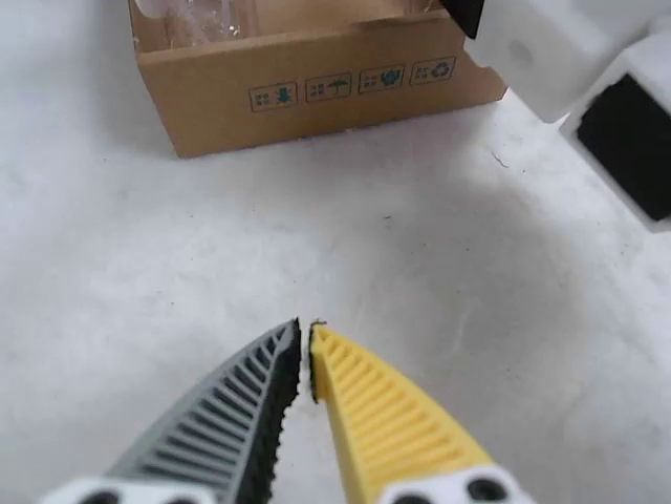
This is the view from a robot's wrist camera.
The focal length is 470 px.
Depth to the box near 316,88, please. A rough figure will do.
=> 19 cm
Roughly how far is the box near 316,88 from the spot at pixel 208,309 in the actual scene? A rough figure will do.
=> 10 cm
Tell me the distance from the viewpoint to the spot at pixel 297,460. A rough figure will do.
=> 16 cm
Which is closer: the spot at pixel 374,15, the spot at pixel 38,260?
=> the spot at pixel 38,260
